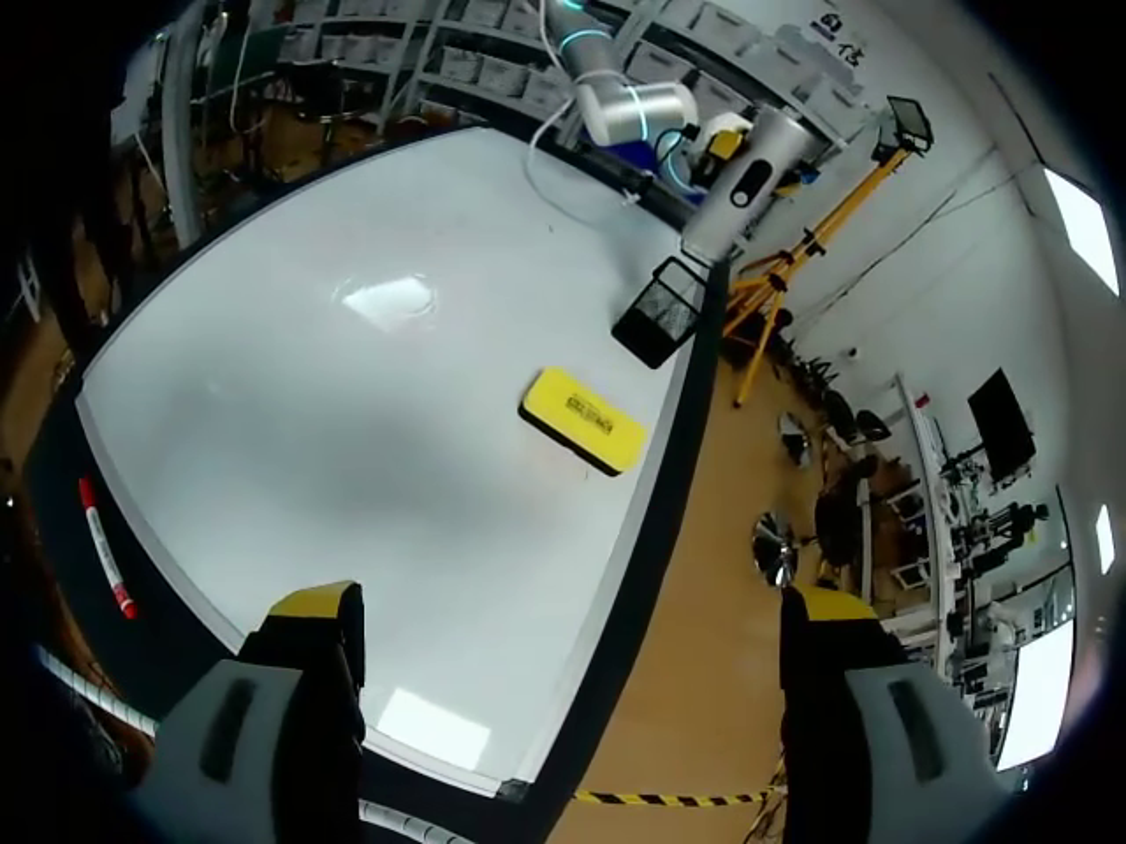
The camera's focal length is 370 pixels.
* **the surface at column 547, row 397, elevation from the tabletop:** 25 mm.
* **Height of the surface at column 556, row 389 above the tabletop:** 26 mm.
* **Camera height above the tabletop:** 270 mm.
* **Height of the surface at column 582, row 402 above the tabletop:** 27 mm.
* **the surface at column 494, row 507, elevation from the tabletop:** 0 mm.
